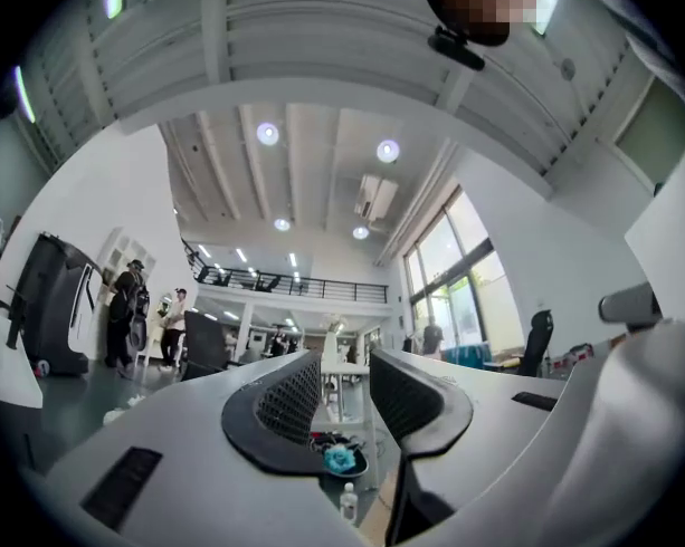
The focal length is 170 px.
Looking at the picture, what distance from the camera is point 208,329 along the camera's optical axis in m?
1.11

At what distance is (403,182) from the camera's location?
15.204ft

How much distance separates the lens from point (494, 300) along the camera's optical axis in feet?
8.10

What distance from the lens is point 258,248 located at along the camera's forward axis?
605.3cm

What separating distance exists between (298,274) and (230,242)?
301.8 centimetres

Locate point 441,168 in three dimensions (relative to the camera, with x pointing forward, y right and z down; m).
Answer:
(3.204, 2.322, -2.460)

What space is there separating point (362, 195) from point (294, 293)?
4.09 meters

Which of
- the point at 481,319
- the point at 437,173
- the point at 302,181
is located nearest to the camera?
the point at 481,319

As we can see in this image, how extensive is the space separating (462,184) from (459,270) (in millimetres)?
1910

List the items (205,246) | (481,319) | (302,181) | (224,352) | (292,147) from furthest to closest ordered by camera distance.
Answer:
(205,246), (302,181), (292,147), (481,319), (224,352)

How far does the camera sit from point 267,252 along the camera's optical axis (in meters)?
6.23

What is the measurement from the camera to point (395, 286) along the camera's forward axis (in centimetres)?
602.9

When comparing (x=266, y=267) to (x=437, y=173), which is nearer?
(x=437, y=173)

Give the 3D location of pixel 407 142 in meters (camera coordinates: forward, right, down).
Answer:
(3.581, 1.699, -3.446)

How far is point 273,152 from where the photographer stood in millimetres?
4189

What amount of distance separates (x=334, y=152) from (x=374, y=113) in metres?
3.79

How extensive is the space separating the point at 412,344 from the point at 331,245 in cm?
465.0

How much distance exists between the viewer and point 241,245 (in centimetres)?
596.8

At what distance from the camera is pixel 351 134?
142.14 inches

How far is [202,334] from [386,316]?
18.696 ft

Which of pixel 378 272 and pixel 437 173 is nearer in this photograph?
pixel 437 173

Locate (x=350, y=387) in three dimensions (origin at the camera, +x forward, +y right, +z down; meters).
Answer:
(3.811, 0.192, 2.894)

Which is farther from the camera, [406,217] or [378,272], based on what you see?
[378,272]
